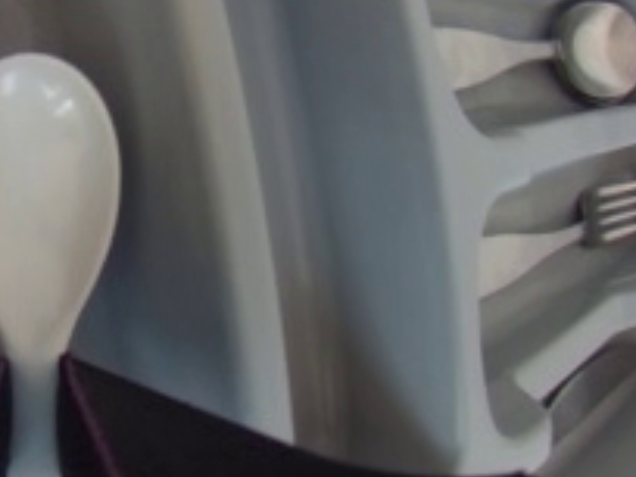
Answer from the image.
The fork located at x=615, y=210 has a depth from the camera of 28.6 centimeters.
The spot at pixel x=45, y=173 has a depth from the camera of 9.5 centimeters.
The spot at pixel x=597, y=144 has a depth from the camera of 24.2 centimeters.
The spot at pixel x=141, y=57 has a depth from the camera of 10.2 centimeters.
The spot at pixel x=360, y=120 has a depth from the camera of 13.7 centimeters.
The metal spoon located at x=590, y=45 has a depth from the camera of 27.0 centimeters.
